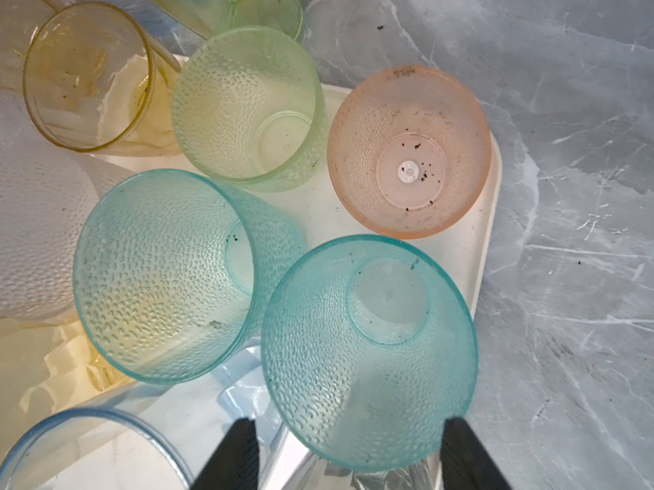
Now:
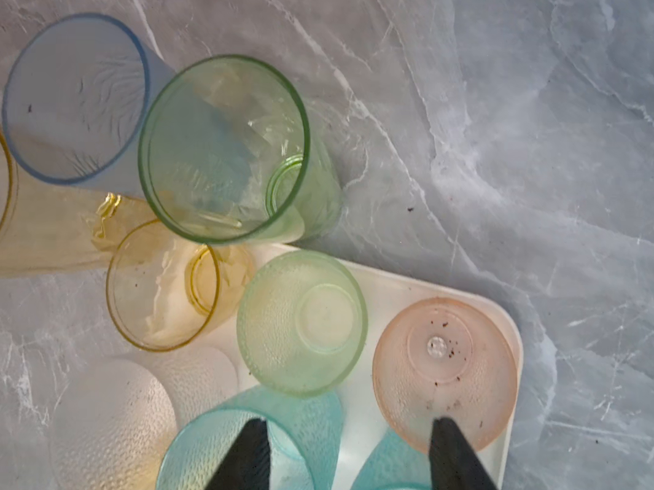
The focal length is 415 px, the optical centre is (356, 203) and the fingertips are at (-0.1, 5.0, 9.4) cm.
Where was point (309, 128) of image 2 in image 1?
out of view
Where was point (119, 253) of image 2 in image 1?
[34, 55]
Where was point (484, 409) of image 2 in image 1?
[451, 208]
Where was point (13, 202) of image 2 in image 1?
out of view
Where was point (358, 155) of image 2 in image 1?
out of view
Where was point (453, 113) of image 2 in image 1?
out of view
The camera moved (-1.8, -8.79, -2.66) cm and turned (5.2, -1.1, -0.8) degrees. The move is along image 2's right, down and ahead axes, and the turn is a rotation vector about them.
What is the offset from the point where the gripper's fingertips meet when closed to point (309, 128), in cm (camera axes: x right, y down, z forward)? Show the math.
Same point in image 1: out of view, so can't triangulate
Depth by eye ≈ 18.5 cm
Right of the camera ≈ -2.1 cm
Down from the camera ≈ -3.1 cm
From the fingertips = (right, down, depth) - fingertips = (-2.1, -3.1, 18.5) - (-0.1, 5.0, 9.4) = (-2.0, -8.1, 9.1) cm
If I closed now, would that point be between the fingertips? no
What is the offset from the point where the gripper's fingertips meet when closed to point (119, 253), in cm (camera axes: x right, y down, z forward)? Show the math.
Same point in image 1: (34, 55)
Lens distortion: small
With the camera's turn undone = (34, 55) rotated by (-5.2, 1.1, 0.8) degrees = (57, 94)
Shift in y = 94 - 253 = -159 px
Pixels from centre = 94 - 203 = -109 px
Depth = (focal length · move down - pixels from centre · move ahead) / shift = (415 · (-8.79) - (-109) · (-2.66)) / (-159) = (-3647.85 - 289.94) / (-159) = -3937.79 / (-159) = 24.8 cm
Right of the camera ≈ -14.2 cm
Down from the camera ≈ 2.8 cm
From the fingertips = (right, down, depth) - fingertips = (-14.2, 2.8, 24.8) - (-0.1, 5.0, 9.4) = (-14.1, -2.2, 15.4) cm
If I closed now, would that point be between the fingertips? no
